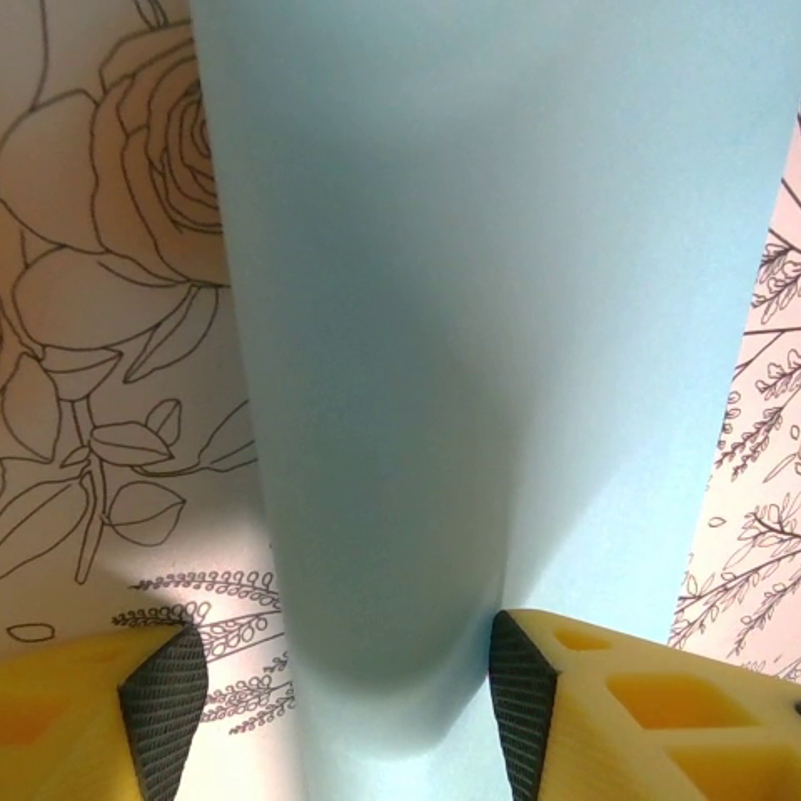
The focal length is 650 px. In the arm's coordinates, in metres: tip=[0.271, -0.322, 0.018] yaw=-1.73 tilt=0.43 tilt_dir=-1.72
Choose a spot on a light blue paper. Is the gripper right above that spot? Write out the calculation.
Light blue paper: at (496, 207)
Where the gripper would land: (330, 626)
Gap right in the image ≈ 0.023 m
Gap up in the image ≈ 0.058 m
Image right, in the arm's axes = (cos(yaw), sin(yaw)) = (cos(-1.73), sin(-1.73)) = (-0.159, -0.987)
Image up, in the arm's axes = (-sin(yaw), cos(yaw)) = (0.987, -0.159)
Move = gap right × image right + gap up × image up = 0.023 × (-0.159, -0.987) + 0.058 × (0.987, -0.159) = (0.054, -0.032) m
Goal = tip + move = (0.271, -0.322) + (0.054, -0.032) = (0.325, -0.354) m
Length of the move = √(0.054² + (-0.032)²) = 0.063 m
Lined up (within 0.02 m)? 0.063 ≥ 0.02, so no
